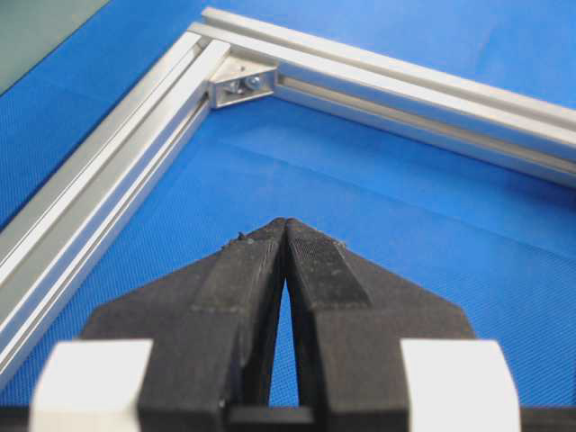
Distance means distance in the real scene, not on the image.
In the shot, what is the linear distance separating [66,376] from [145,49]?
1.059 ft

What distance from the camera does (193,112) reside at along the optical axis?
0.31m

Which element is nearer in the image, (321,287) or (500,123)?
(321,287)

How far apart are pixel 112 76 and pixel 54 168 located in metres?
0.08

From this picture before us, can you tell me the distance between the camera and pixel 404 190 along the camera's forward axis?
0.29 m

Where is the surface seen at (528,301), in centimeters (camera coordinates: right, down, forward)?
(11.2, 4.0, 25.6)

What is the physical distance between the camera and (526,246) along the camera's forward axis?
0.903 ft

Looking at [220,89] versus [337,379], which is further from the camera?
[220,89]

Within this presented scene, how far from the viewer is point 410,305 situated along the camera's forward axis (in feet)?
0.25

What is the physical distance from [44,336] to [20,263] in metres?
0.03

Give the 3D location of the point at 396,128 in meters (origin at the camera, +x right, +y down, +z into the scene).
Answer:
(0.065, -0.046, 0.314)

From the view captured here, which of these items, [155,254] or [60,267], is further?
[155,254]

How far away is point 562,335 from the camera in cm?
24.6

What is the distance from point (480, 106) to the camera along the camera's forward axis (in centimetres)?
29.5

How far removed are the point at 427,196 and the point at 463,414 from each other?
241 mm

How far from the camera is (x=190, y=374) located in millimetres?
64

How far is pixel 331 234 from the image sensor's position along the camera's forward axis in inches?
10.79

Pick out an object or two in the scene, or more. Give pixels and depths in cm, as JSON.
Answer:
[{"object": "frame corner bracket", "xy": [236, 85], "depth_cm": 31.7}]
